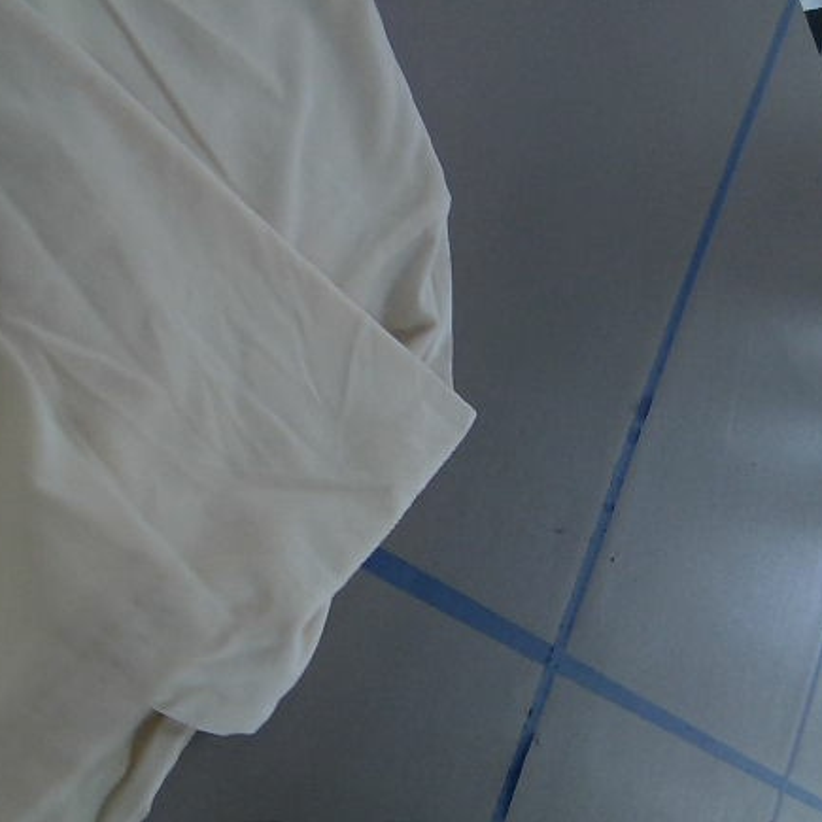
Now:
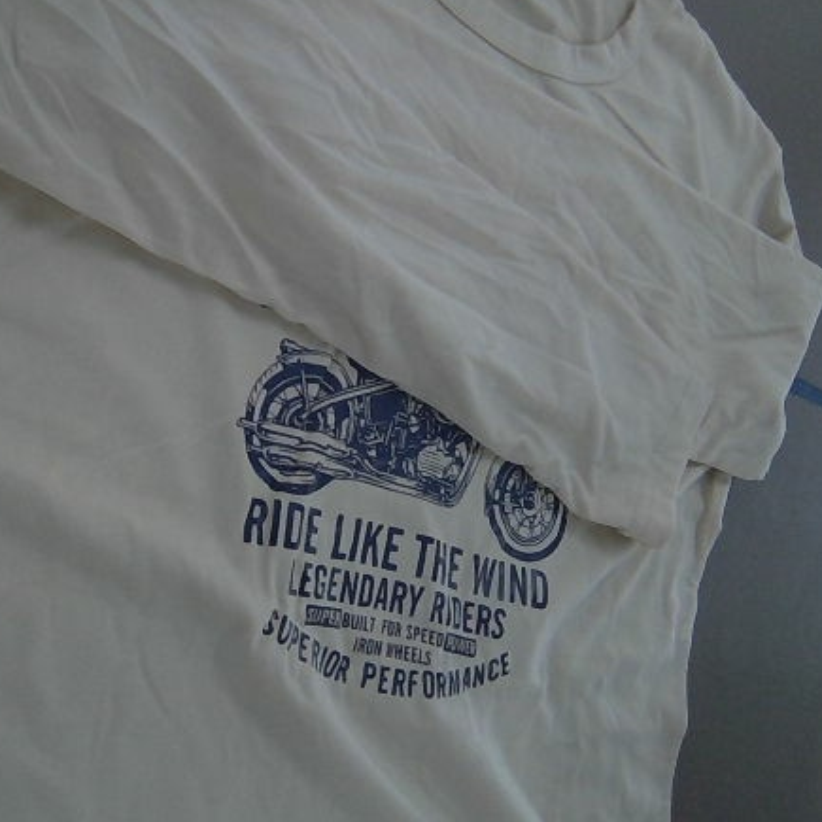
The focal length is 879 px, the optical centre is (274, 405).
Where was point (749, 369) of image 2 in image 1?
[275, 544]
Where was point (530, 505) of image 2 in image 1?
out of view
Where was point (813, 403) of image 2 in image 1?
[410, 599]
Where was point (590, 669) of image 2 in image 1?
out of view
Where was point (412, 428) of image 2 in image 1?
out of view
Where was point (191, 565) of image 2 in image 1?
out of view
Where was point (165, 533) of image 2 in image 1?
out of view
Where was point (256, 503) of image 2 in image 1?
out of view
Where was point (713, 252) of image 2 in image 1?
[271, 331]
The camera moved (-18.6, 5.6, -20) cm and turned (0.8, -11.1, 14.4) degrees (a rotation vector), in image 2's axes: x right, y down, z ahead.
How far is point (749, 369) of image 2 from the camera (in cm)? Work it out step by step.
Match in image 1: (275, 544)
Lens distortion: small
Corrected for the turn = (275, 544) rotated by (-0.8, 11.1, -14.4) degrees = (483, 533)
Parallax in x = 483 - 749 = -266 px
Pixels from centre = 483 - 274 = 209 px
Depth = (focal length * move right - pixels from centre * move ahead) / parallax = (879 * (-18.6) - 209 * (-20)) / (-266) = (-16349.4 - (-4180)) / (-266) = -12169.4 / (-266) = 45.7 cm
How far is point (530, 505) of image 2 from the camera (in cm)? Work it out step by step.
Match in image 1: out of view, so can't triangulate
Estimated depth ≈ 39.1 cm
